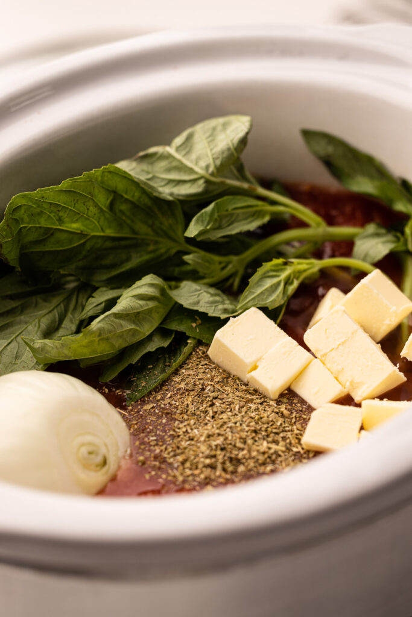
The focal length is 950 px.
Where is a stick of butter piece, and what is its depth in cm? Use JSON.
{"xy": [353, 356], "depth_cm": 38.7}
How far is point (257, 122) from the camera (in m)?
0.481
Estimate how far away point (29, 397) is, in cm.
35.3
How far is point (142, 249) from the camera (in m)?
0.426
